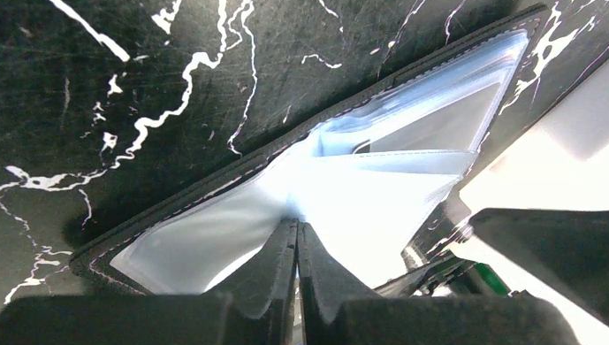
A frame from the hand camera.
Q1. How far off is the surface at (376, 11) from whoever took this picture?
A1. about 9.2 cm

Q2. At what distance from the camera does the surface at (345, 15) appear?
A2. about 8.8 cm

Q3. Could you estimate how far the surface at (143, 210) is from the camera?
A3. about 10.1 cm

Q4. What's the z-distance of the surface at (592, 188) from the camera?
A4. about 20.1 cm

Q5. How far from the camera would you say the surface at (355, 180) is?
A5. about 12.7 cm

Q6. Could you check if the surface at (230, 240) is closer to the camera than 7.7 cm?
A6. no

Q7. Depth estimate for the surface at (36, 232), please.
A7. about 8.7 cm

